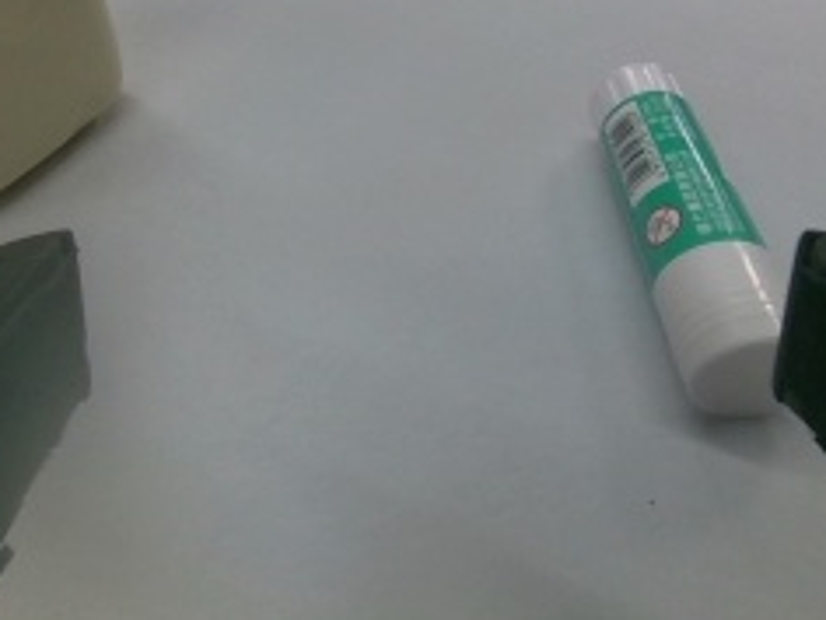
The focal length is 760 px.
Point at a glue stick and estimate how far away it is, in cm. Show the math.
Location: (698, 239)
Endpoints: (642, 258), (750, 220)
Apparent size = sqrt((750 - 642)^2 + (258 - 220)^2) = 114 px
Real size: about 2.3 cm
Depth = focal length * real size / apparent size = 760 * 2.3 / 114 = 15.3 cm
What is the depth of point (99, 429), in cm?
16.3
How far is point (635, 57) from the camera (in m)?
0.25
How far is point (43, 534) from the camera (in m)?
0.15
